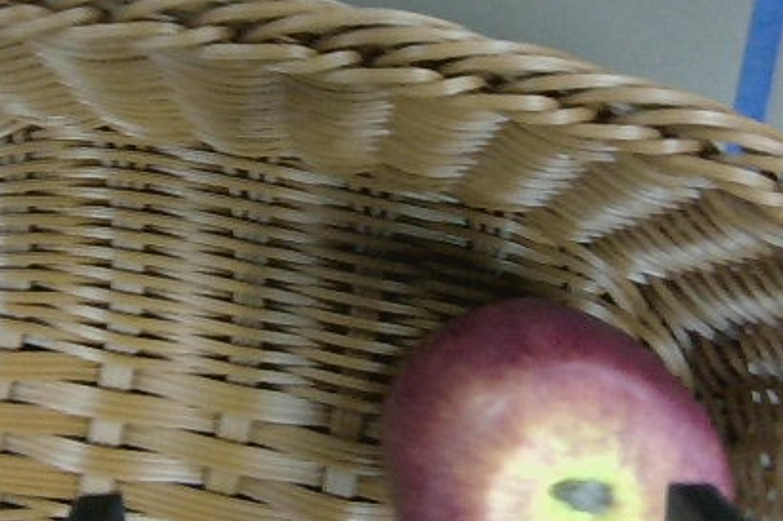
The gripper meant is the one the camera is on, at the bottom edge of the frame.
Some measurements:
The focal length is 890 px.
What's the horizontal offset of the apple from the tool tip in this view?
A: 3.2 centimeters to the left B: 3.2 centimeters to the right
B
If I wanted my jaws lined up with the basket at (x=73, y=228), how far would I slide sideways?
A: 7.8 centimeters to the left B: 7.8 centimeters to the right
A
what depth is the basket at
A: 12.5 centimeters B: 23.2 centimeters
B
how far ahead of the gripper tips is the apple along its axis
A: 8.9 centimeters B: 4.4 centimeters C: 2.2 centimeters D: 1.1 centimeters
C
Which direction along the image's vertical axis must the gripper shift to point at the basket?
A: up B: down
A
